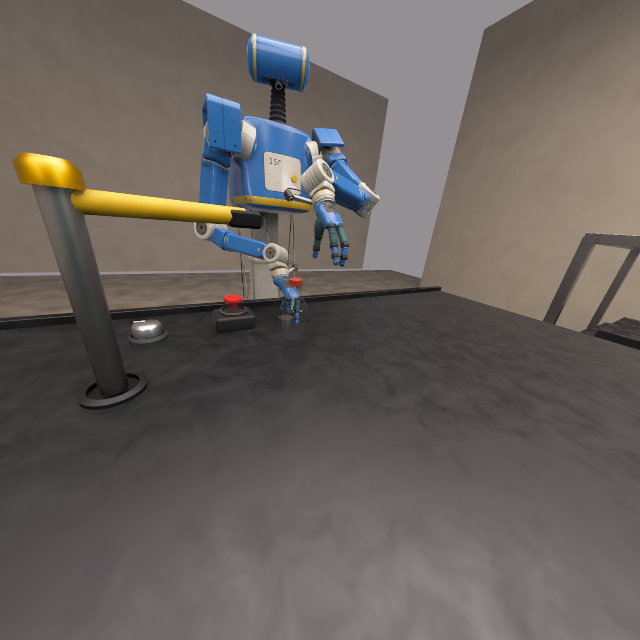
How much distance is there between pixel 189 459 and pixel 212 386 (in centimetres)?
16.7

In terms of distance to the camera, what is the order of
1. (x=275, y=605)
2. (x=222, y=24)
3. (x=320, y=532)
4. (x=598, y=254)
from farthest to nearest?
(x=222, y=24), (x=598, y=254), (x=320, y=532), (x=275, y=605)

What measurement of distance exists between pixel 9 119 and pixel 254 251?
18.263 feet

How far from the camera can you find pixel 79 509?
275 millimetres

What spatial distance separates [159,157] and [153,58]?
138.7 centimetres

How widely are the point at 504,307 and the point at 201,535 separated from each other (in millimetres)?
4917

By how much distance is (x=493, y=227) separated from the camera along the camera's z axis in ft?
12.93

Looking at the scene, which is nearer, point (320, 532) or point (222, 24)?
point (320, 532)

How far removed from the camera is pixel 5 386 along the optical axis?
44.2 cm

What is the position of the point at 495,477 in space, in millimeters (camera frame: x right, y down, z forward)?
(269, 242, 359)

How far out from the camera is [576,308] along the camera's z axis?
10.537 feet

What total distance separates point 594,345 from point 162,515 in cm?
139.1

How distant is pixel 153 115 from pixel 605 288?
23.920ft

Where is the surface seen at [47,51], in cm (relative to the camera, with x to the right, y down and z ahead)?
(-384.8, -379.2, 330.5)

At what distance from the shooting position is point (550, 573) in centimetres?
25.9

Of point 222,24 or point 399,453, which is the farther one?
point 222,24

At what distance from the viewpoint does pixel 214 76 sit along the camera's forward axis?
166.76 inches

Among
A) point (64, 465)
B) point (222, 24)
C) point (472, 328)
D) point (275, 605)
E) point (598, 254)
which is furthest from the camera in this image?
point (222, 24)

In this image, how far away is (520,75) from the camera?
342.9 cm

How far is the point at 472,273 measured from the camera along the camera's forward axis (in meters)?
4.31

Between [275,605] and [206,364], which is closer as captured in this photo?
[275,605]

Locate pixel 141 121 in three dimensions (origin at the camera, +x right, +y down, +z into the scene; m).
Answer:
(-3.047, -3.389, 3.995)

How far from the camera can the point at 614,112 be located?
9.046 feet
